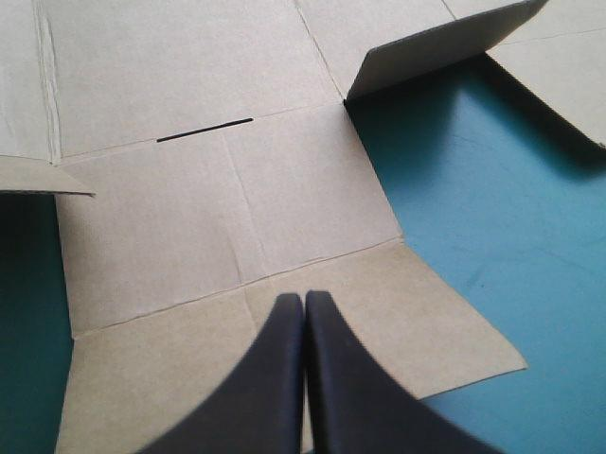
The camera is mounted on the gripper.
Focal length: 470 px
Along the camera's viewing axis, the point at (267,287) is 10 in out.
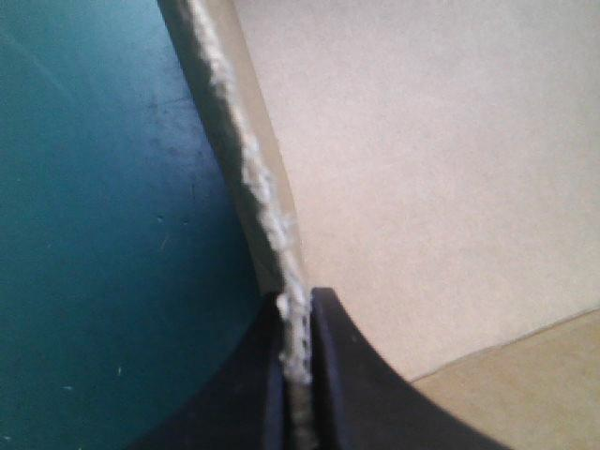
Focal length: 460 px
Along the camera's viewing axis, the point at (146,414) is 7 in out.
